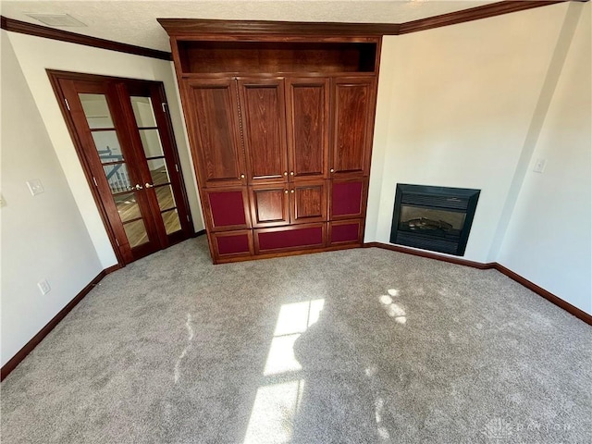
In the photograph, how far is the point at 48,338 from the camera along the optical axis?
200cm

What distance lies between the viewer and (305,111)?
2.51 meters

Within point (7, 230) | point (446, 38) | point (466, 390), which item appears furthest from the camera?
point (446, 38)

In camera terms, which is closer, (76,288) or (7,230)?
(7,230)

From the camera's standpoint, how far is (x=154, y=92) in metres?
2.92

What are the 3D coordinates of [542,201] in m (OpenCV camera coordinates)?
(2.18, -0.18, 2.22)

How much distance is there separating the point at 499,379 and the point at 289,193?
2250 millimetres

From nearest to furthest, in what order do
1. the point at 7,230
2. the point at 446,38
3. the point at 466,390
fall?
the point at 466,390 → the point at 7,230 → the point at 446,38

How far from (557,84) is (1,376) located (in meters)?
4.61

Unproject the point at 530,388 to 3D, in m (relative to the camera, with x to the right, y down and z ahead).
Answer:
(1.42, 1.01, 1.52)

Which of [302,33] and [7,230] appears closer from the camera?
[7,230]

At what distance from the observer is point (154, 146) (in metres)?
3.03

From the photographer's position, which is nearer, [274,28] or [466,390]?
[466,390]

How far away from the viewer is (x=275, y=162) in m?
2.66

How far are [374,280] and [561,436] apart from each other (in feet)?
4.88

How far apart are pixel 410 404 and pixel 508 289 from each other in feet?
5.61

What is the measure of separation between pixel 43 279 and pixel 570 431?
365 cm

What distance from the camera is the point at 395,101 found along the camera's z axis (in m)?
2.57

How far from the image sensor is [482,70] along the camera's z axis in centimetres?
215

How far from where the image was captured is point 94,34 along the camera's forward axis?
7.35 feet

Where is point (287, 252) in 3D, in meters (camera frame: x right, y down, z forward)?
(-0.11, 0.37, 3.09)

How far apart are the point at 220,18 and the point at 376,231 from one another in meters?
2.67

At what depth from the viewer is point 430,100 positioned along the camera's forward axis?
242 centimetres
